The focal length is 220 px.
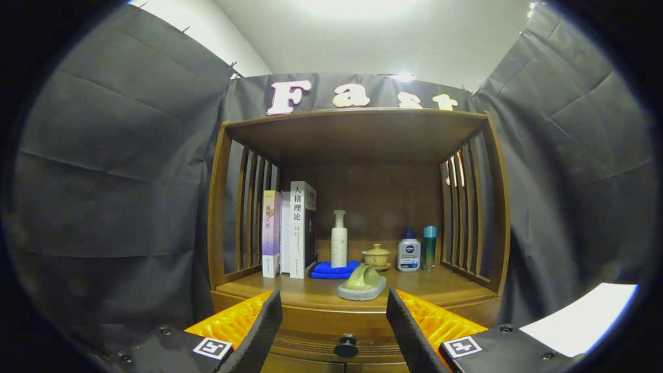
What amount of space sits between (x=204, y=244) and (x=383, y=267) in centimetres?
77.0

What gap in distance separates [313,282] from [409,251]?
26.9 centimetres

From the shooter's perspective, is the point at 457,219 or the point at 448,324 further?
the point at 457,219

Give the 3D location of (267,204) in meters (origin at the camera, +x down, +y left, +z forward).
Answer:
(0.046, 0.148, 0.500)

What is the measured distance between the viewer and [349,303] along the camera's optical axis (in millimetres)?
318

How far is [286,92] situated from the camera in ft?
4.90

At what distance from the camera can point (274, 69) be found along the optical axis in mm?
2651

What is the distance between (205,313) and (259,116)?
54.46 inches

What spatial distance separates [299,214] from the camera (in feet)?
1.66

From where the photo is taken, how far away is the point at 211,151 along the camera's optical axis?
41.53 inches

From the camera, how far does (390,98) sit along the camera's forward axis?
148.2 centimetres

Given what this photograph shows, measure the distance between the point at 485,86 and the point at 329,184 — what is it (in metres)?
1.71

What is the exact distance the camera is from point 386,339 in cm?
26.3

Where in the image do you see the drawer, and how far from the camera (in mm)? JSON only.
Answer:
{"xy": [339, 349], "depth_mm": 252}

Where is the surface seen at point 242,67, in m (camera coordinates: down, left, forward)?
(-1.398, 0.891, 1.805)

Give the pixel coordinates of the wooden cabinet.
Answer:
(356, 251)

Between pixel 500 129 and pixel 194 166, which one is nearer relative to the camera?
pixel 194 166

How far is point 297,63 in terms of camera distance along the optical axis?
8.378 feet

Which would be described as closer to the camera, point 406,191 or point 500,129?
point 406,191
